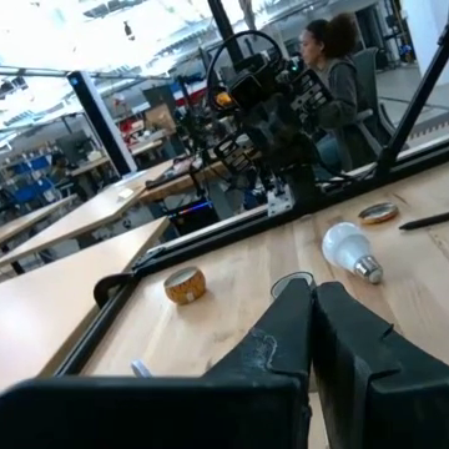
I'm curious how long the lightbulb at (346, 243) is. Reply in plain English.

close to 6.9 centimetres

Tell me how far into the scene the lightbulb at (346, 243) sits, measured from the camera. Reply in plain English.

That's 47.9 centimetres.

